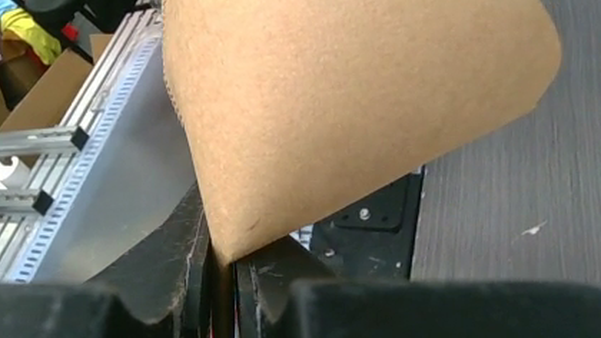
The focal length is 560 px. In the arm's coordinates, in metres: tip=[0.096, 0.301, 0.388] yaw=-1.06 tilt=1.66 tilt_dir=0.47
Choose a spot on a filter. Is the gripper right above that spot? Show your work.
Filter: at (348, 22)
Spot straight below the gripper: below the image
Gap right in the image ≈ 0.046 m
Gap up in the image ≈ -0.029 m, ignoring height (the point only appears above the landing spot because of the viewpoint)
Image right, in the arm's axes = (cos(yaw), sin(yaw)) = (cos(-1.06), sin(-1.06)) = (0.489, -0.872)
Image up, in the arm's axes = (-sin(yaw), cos(yaw)) = (0.872, 0.489)
Move = gap right × image right + gap up × image up = 0.046 × (0.489, -0.872) + (-0.029) × (0.872, 0.489) = (-0.003, -0.054) m
New position = tip + move = (0.096, 0.301) + (-0.003, -0.054) = (0.093, 0.247) m
Distance to move = √((-0.003)² + (-0.054)²) = 0.054 m
Lined up (within 0.02 m)? 0.054 ≥ 0.02, so no
